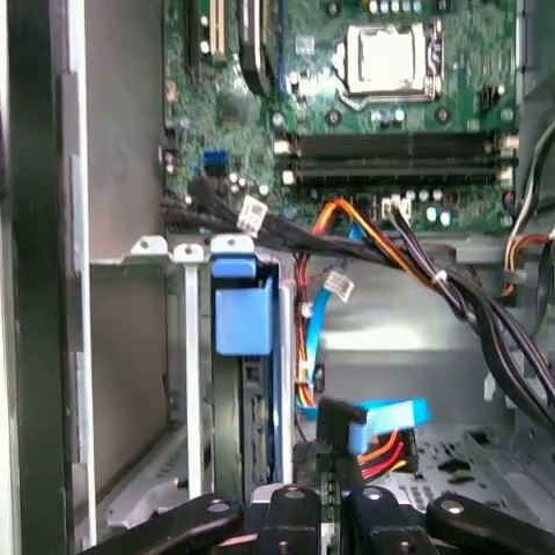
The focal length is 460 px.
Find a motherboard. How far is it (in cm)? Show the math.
Pixel: (375, 104)
Edge pixels: (165, 116), (516, 116)
Size in pixels = 516 - 165 = 351 px
Real size ≈ 24.2 cm
Distance = focal length · real size / size in pixels = 460 · 24.2 / 351 = 31.7 cm
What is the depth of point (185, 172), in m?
0.32
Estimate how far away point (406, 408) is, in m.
0.17
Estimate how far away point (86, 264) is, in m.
0.18
